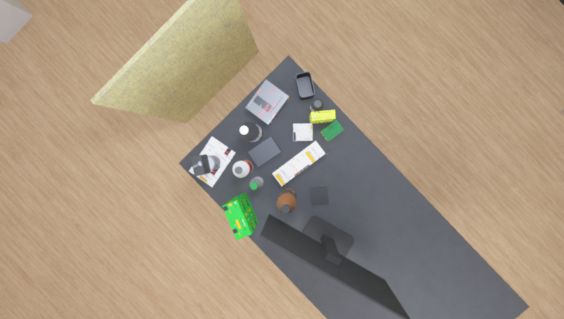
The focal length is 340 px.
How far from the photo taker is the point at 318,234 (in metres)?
1.510

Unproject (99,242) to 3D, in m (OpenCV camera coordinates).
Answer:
(-1.322, 0.600, 2.458)

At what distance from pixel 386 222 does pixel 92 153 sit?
2.069 m

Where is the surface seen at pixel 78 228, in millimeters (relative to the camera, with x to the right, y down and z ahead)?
(-1473, 502, 2462)

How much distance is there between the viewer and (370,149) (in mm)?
1495

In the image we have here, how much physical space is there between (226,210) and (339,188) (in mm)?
512

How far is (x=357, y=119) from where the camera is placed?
7.668 ft

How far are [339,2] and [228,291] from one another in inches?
84.64

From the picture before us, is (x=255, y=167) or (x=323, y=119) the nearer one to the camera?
(x=323, y=119)

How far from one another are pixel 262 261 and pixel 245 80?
1275 millimetres

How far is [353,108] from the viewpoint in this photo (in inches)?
91.96

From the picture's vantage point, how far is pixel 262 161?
4.848 feet

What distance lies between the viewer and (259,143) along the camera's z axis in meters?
1.517

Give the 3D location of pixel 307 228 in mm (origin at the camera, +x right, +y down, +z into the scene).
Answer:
(111, 307, 1512)

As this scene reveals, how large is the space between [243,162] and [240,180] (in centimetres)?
16.2

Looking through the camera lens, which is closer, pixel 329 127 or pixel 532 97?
pixel 329 127

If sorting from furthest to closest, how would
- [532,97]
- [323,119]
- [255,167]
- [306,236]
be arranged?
[532,97] > [255,167] > [306,236] > [323,119]

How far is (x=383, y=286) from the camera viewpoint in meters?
1.319

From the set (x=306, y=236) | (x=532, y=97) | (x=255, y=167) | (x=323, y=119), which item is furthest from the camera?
(x=532, y=97)

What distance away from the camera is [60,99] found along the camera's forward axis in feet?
7.975

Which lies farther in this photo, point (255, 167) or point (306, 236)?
point (255, 167)

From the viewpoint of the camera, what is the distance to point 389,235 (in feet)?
4.939

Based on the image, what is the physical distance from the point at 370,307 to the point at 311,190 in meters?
0.590
